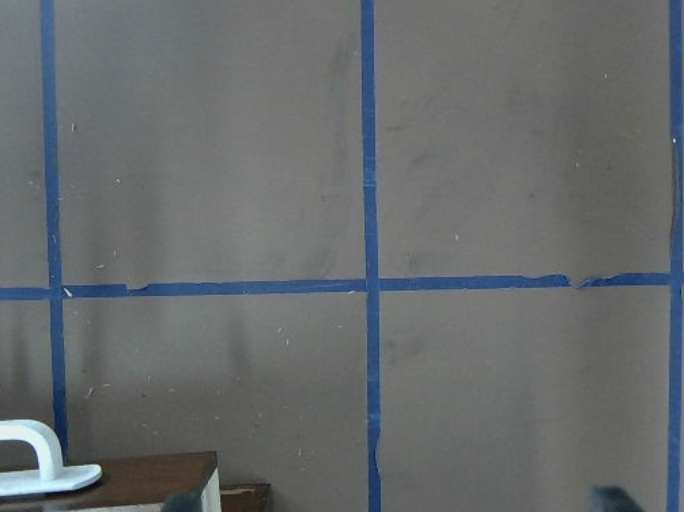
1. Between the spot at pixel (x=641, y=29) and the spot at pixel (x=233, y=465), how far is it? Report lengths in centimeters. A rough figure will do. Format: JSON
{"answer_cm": 46}
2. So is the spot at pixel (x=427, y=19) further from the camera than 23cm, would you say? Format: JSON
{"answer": true}
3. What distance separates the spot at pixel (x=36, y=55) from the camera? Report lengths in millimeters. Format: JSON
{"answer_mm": 483}
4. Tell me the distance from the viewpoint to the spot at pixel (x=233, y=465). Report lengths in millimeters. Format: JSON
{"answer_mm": 492}
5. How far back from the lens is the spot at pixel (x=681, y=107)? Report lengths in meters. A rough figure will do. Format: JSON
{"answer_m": 0.49}
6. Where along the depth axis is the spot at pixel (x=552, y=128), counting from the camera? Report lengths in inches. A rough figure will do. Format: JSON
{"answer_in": 19}
